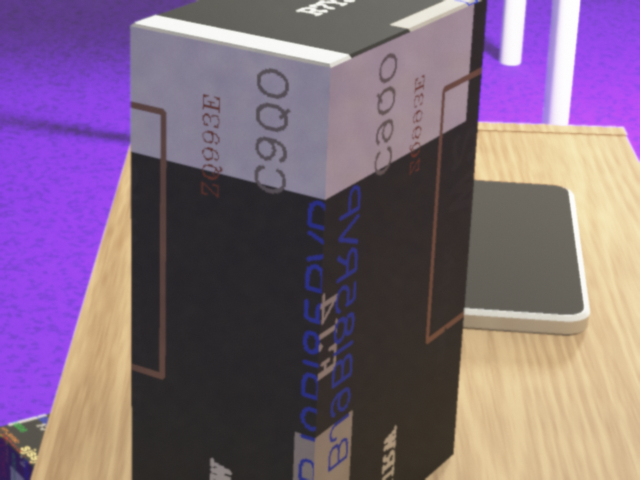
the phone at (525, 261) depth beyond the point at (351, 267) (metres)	0.221
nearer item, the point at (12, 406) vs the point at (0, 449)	point at (0, 449)
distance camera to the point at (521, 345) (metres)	0.641
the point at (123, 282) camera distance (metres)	0.679
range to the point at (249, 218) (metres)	0.464
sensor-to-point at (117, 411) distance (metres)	0.583
